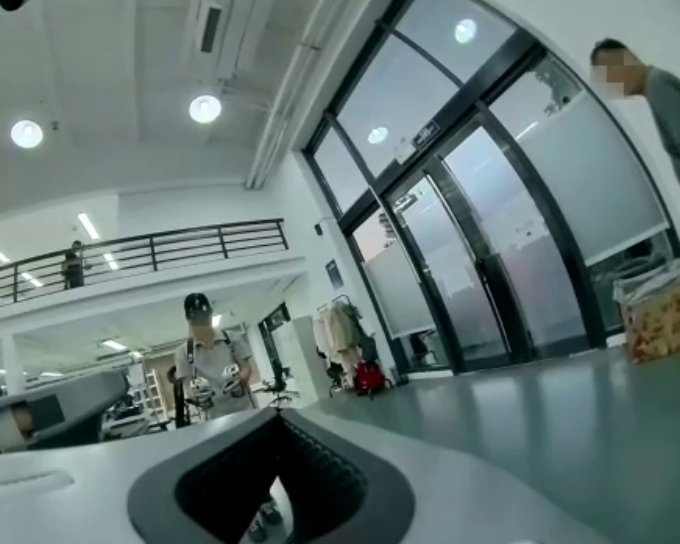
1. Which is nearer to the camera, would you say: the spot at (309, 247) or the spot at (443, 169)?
The spot at (443, 169)
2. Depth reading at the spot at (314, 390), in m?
3.84 meters
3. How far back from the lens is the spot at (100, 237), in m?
3.22 meters
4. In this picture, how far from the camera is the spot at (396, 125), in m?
2.74 meters
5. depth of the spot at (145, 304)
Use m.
2.58 meters
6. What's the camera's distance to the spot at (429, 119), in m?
2.40 meters
